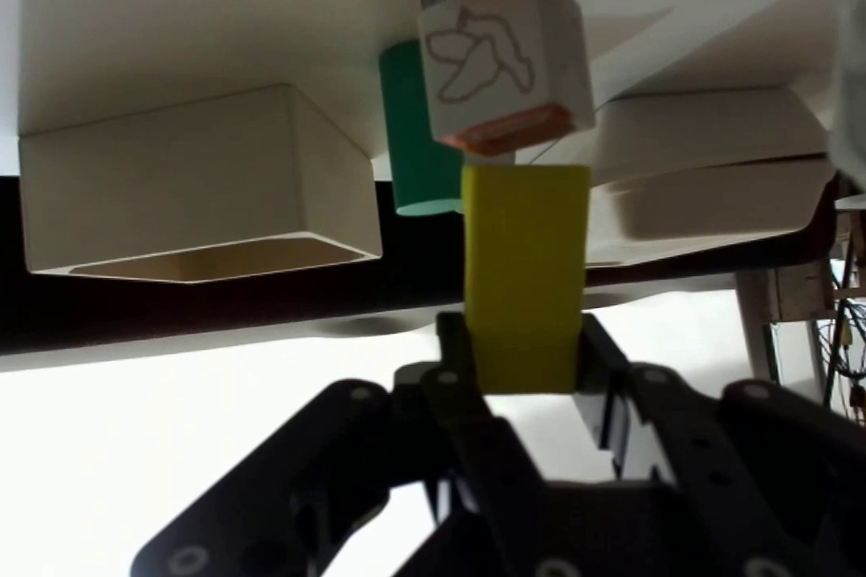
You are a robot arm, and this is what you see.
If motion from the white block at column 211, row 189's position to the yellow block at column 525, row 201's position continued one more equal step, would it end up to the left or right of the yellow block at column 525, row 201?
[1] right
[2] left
1
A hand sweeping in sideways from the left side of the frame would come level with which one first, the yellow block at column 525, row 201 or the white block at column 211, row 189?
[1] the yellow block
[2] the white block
2
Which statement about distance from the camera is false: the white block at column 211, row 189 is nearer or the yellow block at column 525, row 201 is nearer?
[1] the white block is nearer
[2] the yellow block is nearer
1
